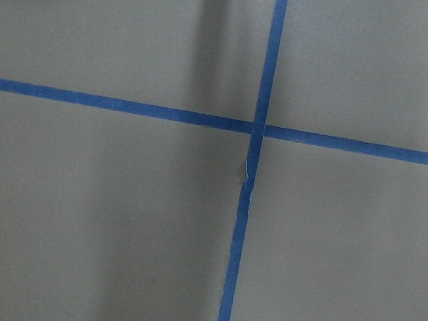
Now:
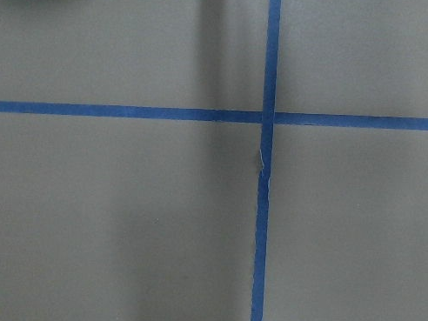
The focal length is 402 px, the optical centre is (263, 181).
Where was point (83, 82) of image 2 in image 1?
[72, 67]
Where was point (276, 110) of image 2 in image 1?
[267, 122]
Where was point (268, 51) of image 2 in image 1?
[266, 62]
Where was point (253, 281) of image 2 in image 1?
[223, 292]
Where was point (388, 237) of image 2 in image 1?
[363, 265]
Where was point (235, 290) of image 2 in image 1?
[203, 300]
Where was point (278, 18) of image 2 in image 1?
[281, 29]
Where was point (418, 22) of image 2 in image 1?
[421, 52]
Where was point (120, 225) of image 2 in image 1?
[93, 220]
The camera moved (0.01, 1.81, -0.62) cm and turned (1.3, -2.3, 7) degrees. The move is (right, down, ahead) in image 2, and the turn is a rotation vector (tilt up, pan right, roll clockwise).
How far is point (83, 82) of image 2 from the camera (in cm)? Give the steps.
Match in image 1: (72, 67)
Lens distortion: small
Corrected for the turn = (72, 67) rotated by (-1.3, 2.3, -7) degrees = (81, 101)
Shift in y = 101 - 82 = 19 px
Pixels from centre = 101 - 181 = -80 px
Depth = (focal length * move down - pixels from centre * move ahead) / shift = (402 * 1.81 - (-80) * (-0.62)) / 19 = (727.62 - 49.6) / 19 = 678.02 / 19 = 35.7 cm
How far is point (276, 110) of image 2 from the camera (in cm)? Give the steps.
Match in image 1: (267, 122)
Lens distortion: small
Corrected for the turn = (267, 122) rotated by (-1.3, 2.3, -7) degrees = (276, 130)
Shift in y = 130 - 110 = 20 px
Pixels from centre = 130 - 181 = -51 px
Depth = (focal length * move down - pixels from centre * move ahead) / shift = (402 * 1.81 - (-51) * (-0.62)) / 20 = (727.62 - 31.62) / 20 = 696 / 20 = 34.8 cm
